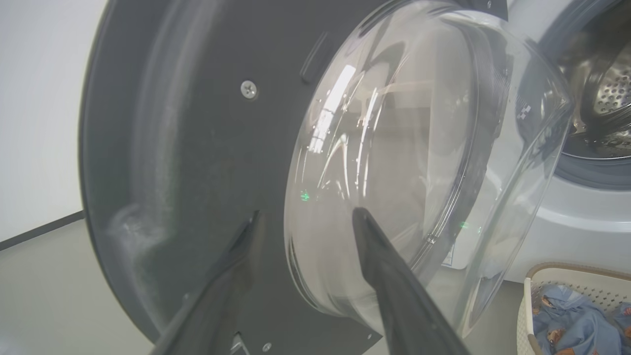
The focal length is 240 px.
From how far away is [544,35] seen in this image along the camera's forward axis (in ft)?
0.987

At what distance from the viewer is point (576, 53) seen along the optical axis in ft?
0.971

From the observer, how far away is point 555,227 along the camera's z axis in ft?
1.398

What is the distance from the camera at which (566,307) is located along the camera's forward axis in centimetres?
41.8

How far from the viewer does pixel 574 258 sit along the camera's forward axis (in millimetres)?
443

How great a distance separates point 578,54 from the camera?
0.971ft
